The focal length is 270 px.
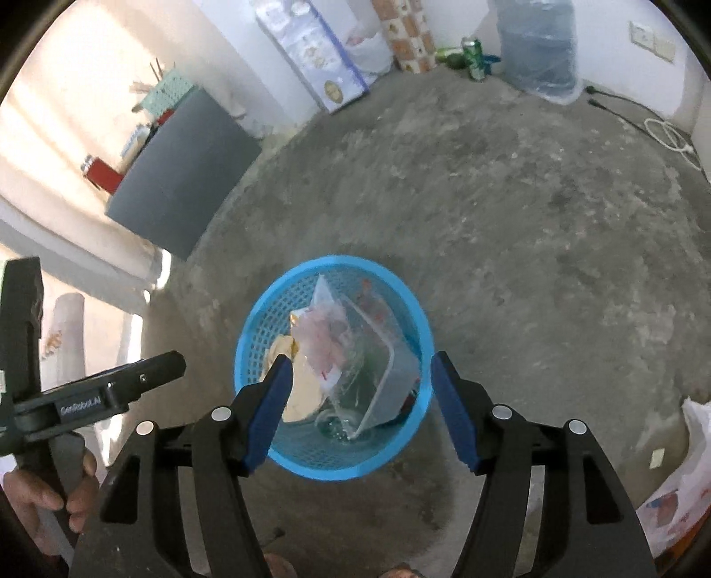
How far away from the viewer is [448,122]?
0.56 metres

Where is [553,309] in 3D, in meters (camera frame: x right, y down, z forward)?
(0.277, 0.022, 0.326)

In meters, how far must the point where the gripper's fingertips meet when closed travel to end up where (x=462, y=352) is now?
0.28

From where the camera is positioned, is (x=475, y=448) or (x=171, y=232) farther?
(x=171, y=232)

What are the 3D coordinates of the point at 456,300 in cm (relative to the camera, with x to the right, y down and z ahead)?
(14.2, 0.9, 39.6)

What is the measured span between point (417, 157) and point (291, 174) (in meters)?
0.36

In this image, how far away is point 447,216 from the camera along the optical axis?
457mm

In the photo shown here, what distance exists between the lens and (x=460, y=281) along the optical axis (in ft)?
1.33

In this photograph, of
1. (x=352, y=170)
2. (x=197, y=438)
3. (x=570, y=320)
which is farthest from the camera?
(x=352, y=170)

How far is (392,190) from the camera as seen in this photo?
1.743 ft

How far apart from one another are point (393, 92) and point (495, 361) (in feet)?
2.75

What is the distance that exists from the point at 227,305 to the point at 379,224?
38.0 cm

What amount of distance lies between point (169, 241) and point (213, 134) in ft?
1.27

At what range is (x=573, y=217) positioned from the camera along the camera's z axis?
35.8cm

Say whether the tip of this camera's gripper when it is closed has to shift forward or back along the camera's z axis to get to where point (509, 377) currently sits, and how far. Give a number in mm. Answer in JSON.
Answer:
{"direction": "forward", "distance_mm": 190}

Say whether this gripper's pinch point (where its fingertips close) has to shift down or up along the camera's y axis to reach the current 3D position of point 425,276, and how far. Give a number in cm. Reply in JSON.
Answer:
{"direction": "up", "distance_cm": 6.4}

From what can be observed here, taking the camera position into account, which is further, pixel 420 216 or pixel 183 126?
pixel 183 126

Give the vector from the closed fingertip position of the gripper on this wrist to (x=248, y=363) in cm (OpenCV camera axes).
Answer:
(-12.8, 4.2, 16.1)

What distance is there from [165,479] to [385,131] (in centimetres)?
75.8

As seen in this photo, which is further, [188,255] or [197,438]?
[188,255]

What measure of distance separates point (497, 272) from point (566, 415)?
0.24 meters

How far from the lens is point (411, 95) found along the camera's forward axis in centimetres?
67.5

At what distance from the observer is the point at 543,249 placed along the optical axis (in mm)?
365

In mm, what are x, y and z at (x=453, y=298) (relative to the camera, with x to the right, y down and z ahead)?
(140, 7, 398)

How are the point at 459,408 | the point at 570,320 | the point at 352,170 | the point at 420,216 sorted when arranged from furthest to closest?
the point at 352,170, the point at 420,216, the point at 570,320, the point at 459,408

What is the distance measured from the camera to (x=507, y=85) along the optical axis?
0.56m

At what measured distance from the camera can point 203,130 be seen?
68.9 centimetres
